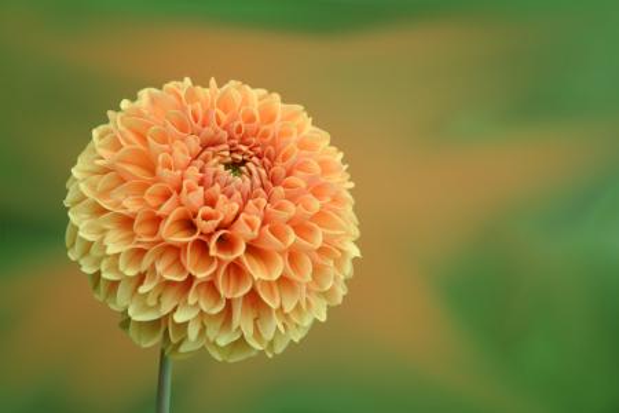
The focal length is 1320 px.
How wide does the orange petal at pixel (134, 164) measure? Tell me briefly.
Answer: I'd say 1.0 cm.
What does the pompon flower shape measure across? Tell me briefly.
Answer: Around 8.9 cm, I'd say.
